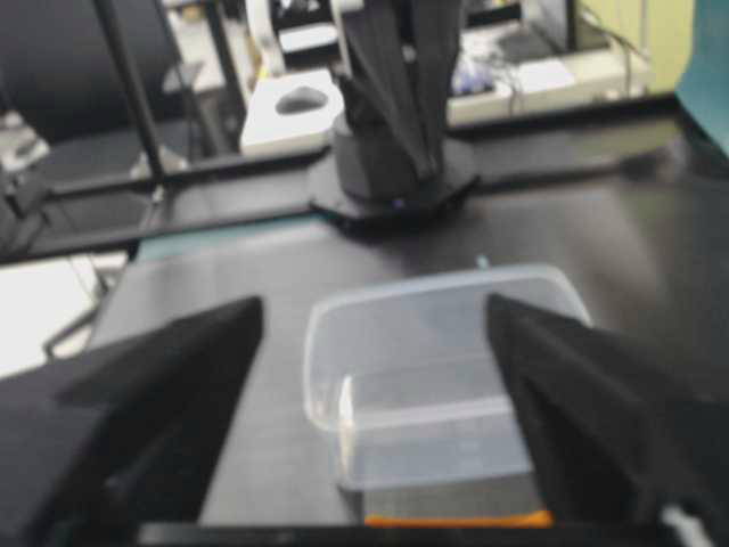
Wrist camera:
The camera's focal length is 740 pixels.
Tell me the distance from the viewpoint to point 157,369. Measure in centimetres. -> 10.1 centimetres
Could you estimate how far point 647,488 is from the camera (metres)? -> 0.081 metres
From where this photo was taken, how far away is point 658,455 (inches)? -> 3.1 inches
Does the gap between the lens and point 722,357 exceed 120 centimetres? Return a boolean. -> false
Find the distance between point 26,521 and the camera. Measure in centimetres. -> 8.0 centimetres
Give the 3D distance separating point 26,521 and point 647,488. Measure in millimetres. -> 68 millimetres
